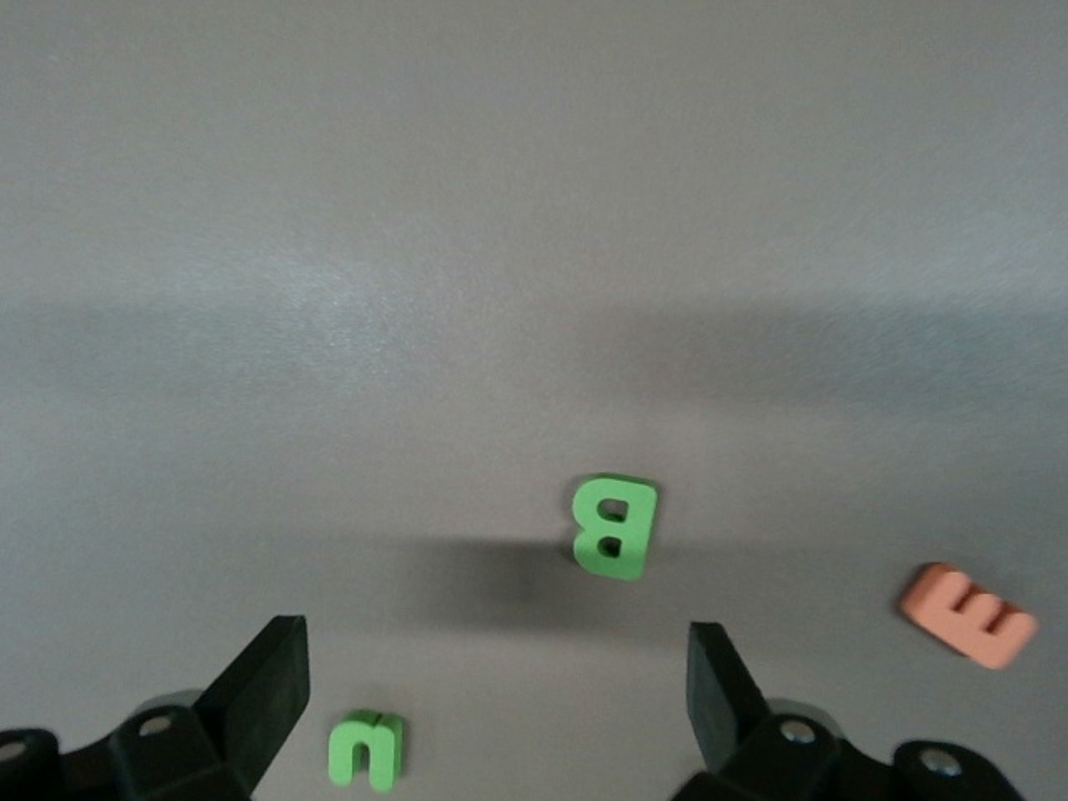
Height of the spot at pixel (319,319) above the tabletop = 0.0 inches
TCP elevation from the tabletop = 2.0 inches
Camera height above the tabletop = 8.1 inches
